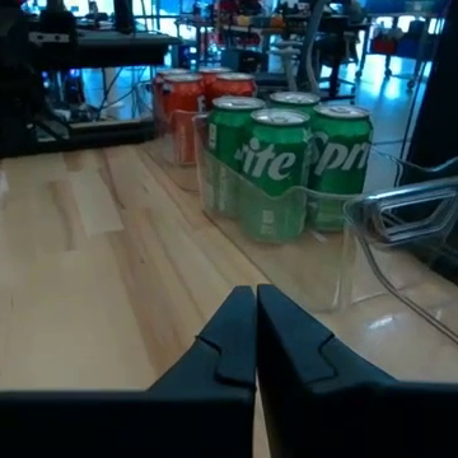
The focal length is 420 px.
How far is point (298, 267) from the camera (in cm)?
37.5
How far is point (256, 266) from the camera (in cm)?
37.9
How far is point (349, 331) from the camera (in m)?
0.304
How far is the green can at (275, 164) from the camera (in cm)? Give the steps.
Physical size ≈ 12.8 cm
Edges: (273, 242), (277, 110)
Size in the image = √((277 - 273)² + (242 - 110)²) = 132 px
Depth = focal length · physical size / size in the image = 420 · 12.8 / 132 = 40.7 cm
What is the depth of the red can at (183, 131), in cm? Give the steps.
Physical size ≈ 12.5 cm
Edges: (183, 75), (183, 163)
Size in the image = 163 - 75 = 88 px
Depth = focal length · physical size / size in the image = 420 · 12.5 / 88 = 59.7 cm
